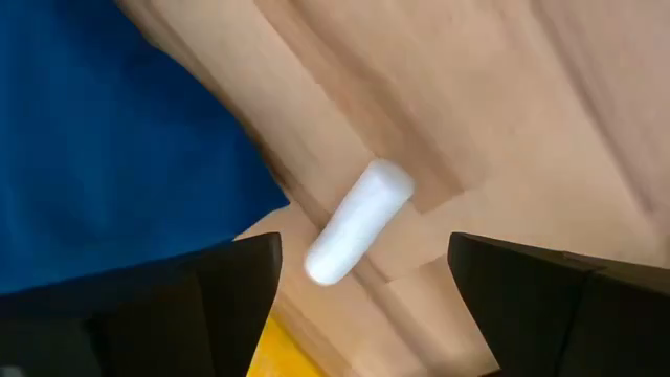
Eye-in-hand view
### Tell me if the small white roll would slide into a 10 mm opening without touching the sides.
(A) Yes (B) No
B

### How far into the scene is the small white roll, counting from the camera?
(A) 362 mm (B) 171 mm (C) 80 mm (D) 769 mm
B

